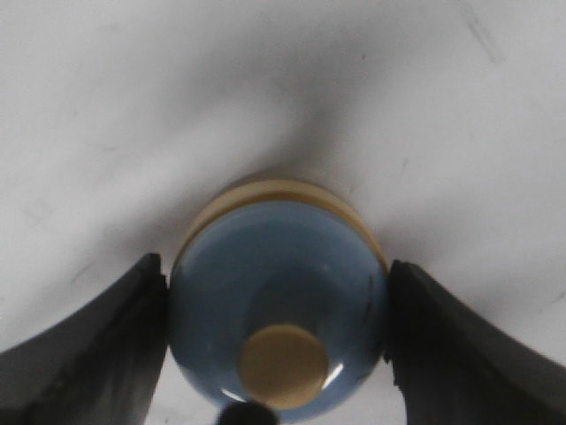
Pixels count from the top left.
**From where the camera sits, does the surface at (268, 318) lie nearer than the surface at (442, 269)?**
Yes.

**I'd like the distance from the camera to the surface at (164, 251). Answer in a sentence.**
Relative to the camera, the surface at (164, 251) sits at a depth of 14.1 centimetres.

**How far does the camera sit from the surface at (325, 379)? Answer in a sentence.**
The surface at (325, 379) lies at roughly 9.0 centimetres from the camera.

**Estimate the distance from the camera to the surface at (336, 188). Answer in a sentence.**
The distance from the camera to the surface at (336, 188) is 14.0 centimetres.

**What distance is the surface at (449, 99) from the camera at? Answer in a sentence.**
The photo places the surface at (449, 99) at a depth of 13.8 centimetres.

